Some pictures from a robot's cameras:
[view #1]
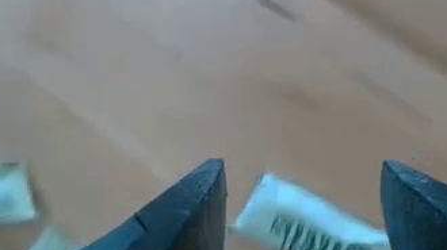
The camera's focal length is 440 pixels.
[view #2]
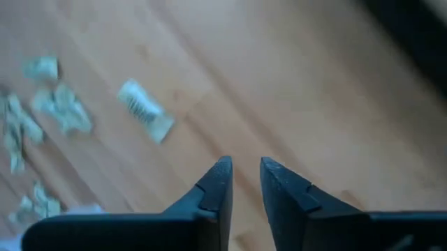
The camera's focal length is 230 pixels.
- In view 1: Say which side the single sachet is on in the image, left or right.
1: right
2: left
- 1
